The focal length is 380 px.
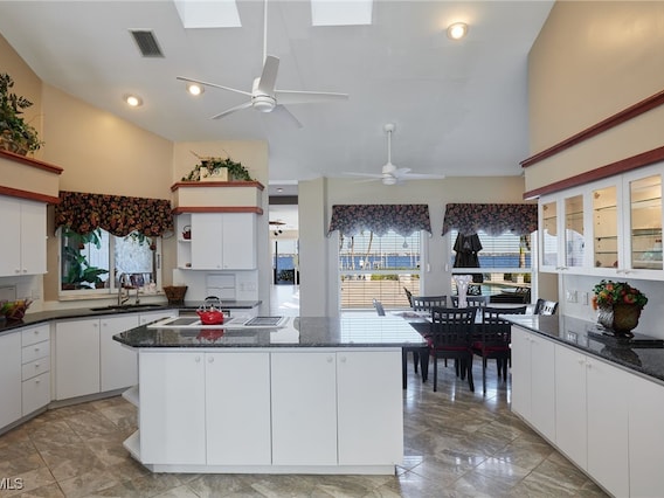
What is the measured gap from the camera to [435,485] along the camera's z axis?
8.24 feet

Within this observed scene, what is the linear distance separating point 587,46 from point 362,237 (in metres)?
4.11

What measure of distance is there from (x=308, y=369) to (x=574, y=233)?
236 centimetres

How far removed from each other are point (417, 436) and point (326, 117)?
3.61 meters

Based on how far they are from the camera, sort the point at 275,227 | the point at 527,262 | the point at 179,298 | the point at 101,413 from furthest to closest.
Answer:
the point at 275,227, the point at 527,262, the point at 179,298, the point at 101,413

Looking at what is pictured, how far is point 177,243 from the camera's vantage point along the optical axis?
505cm

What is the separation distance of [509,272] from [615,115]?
432 centimetres

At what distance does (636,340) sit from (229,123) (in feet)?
14.7

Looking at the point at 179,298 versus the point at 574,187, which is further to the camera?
the point at 179,298

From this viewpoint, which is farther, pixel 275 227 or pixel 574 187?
pixel 275 227

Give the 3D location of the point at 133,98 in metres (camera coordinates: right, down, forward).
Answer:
(-2.28, -1.72, 4.30)

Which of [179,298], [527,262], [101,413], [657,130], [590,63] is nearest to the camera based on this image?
[657,130]

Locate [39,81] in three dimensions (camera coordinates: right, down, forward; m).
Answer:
(-3.13, -1.79, 3.96)

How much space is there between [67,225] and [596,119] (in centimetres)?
505

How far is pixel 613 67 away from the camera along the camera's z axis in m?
2.72

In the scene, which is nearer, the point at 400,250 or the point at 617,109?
the point at 617,109

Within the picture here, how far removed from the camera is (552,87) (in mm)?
3445

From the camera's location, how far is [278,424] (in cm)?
254

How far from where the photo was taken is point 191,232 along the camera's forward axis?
4.91 m

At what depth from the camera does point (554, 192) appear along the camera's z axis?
335 centimetres

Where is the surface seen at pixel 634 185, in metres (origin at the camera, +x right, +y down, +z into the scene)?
(1.91, -0.40, 2.51)

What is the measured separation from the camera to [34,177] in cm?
358

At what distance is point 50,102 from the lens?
13.3 ft
